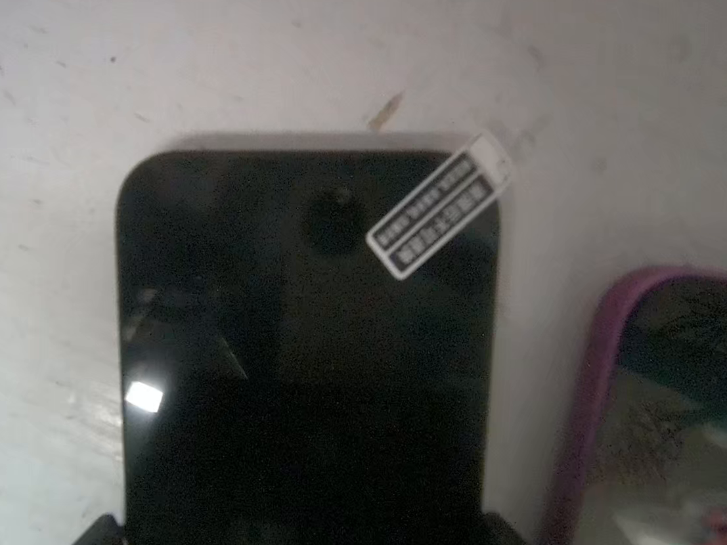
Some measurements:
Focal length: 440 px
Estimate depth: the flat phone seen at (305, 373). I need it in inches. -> 3.3 inches.
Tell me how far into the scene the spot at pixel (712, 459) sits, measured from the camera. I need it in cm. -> 9.5 centimeters.
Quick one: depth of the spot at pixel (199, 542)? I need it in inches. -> 3.3 inches.
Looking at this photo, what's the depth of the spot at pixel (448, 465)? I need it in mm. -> 88 millimeters.
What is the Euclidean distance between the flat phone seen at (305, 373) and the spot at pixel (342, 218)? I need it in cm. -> 2.8 centimeters.
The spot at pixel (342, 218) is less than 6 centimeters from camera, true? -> Nope.
